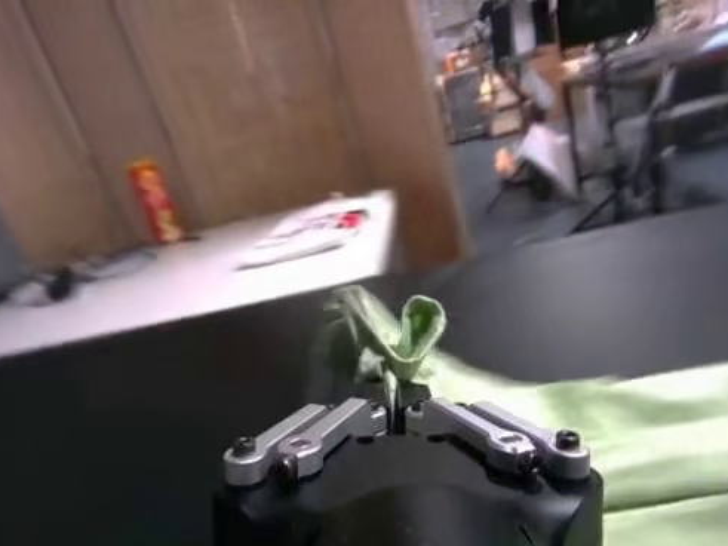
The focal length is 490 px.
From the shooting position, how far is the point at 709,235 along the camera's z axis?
48.2 centimetres

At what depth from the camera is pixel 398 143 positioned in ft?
3.74

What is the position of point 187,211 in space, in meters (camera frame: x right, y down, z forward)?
(-0.512, -0.179, 1.423)

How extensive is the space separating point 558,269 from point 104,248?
157.3 cm

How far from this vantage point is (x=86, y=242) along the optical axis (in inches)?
64.92

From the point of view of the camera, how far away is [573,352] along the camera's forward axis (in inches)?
14.69

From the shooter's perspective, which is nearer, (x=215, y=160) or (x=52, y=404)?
(x=52, y=404)

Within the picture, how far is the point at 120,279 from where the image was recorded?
1.04m

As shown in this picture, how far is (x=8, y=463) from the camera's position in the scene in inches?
18.10

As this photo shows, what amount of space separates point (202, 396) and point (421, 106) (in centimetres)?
72.0

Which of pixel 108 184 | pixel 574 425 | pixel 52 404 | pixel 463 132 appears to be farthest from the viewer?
pixel 463 132

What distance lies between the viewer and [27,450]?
1.550 ft

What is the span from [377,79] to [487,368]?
89.5cm

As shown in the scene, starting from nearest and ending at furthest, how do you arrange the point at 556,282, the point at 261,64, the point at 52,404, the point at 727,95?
the point at 556,282 → the point at 52,404 → the point at 261,64 → the point at 727,95

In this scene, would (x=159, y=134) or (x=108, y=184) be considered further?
(x=108, y=184)

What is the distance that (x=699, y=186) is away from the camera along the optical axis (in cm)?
273.0

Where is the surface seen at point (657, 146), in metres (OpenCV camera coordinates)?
(1.237, -0.533, 2.018)

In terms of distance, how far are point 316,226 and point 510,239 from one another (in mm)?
2144

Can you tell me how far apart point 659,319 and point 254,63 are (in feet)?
3.98

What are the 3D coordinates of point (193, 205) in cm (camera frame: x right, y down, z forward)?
(-48.8, -19.3, 140.5)

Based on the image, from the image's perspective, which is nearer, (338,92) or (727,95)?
(338,92)

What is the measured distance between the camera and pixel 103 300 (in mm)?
921

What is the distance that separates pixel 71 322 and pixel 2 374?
0.528 feet
